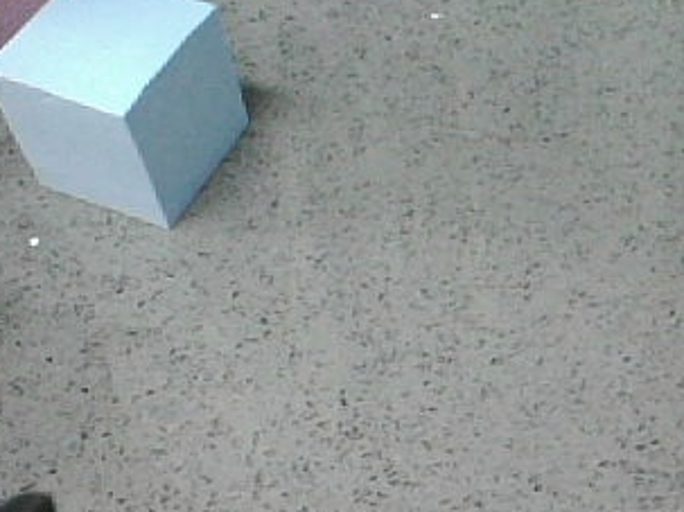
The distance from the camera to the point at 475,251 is 40 cm.
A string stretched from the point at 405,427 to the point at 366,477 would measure 2 cm.
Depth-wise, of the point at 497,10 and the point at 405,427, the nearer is the point at 405,427.
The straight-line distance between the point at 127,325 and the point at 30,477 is 6 cm.
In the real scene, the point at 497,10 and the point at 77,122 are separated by 19 cm, point to point.
